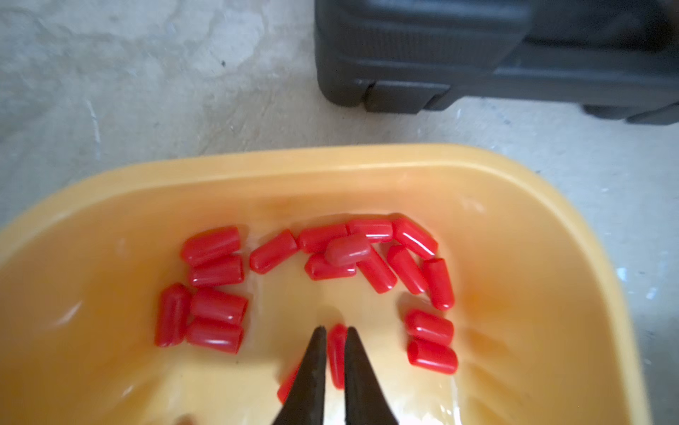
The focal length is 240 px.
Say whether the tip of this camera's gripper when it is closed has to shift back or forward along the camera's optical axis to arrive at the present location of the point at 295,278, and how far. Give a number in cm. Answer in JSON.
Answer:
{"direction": "forward", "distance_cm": 1.8}

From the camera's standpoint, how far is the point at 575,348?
0.217 feet

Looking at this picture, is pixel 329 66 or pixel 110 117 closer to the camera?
pixel 329 66

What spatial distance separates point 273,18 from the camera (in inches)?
5.05

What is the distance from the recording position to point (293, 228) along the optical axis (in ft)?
0.362

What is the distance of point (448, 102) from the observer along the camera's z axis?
115mm

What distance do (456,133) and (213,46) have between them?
138 mm

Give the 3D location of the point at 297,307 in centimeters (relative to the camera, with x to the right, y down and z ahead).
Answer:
(-1.9, 4.4, 11.2)

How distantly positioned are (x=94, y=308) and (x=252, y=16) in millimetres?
141

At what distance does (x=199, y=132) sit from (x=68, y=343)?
8.8cm

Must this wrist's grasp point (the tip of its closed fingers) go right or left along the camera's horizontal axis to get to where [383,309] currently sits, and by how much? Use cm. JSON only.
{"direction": "right", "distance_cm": 2.2}

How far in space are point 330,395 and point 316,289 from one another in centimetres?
4.6

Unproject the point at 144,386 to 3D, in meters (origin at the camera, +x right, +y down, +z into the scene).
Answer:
(-0.080, 0.069, 0.098)

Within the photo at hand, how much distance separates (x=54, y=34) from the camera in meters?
0.115

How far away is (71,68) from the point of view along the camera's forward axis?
0.114 metres

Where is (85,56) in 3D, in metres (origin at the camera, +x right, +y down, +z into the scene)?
(-0.123, -0.069, 0.116)

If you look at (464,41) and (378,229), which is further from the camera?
(378,229)

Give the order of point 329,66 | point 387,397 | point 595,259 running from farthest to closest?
1. point 387,397
2. point 329,66
3. point 595,259

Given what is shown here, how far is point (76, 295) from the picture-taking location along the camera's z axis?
0.235 ft

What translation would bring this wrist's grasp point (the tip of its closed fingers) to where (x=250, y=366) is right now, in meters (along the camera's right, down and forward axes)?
(-0.040, 0.017, 0.013)

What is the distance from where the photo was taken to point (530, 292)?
0.246 feet

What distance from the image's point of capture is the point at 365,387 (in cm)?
6.6

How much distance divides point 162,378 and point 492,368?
5.39 inches

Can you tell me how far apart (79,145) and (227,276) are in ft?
0.304

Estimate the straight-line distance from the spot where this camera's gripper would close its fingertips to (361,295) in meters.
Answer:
0.026

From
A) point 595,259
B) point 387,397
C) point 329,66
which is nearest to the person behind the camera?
point 595,259

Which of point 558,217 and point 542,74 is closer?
point 558,217
